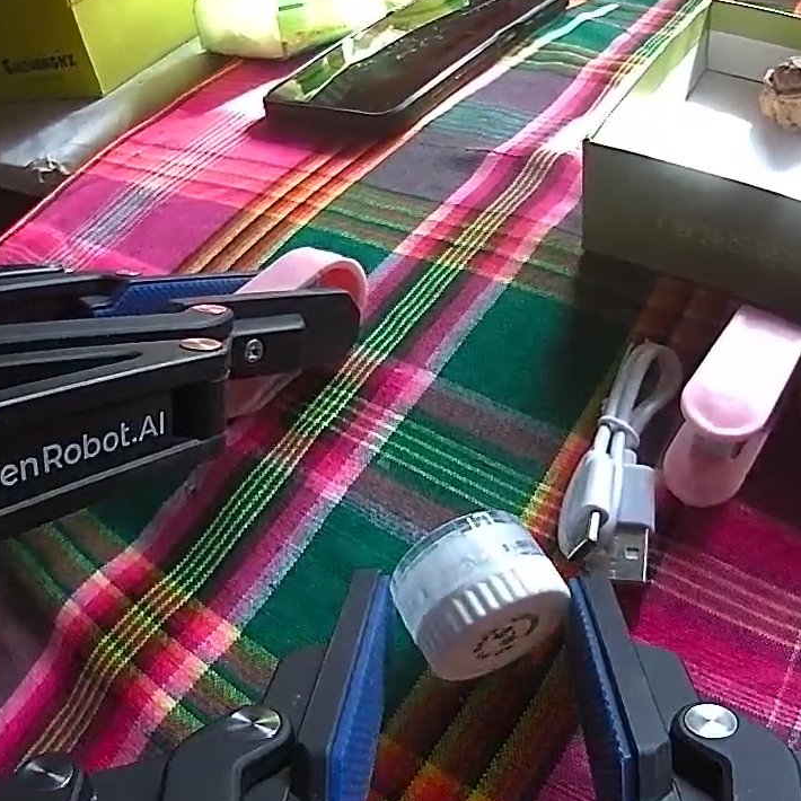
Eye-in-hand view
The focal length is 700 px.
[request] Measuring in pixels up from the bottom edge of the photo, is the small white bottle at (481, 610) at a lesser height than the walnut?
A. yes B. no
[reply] A. yes
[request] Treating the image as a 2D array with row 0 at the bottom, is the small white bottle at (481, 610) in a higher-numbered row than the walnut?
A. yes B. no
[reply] B. no
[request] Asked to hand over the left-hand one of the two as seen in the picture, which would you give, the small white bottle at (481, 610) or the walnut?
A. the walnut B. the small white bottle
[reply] B. the small white bottle
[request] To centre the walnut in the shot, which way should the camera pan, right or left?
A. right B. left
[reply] A. right
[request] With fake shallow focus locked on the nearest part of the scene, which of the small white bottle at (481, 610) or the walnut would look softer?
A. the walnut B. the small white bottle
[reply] A. the walnut
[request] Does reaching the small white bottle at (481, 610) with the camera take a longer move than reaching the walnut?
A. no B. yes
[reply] A. no
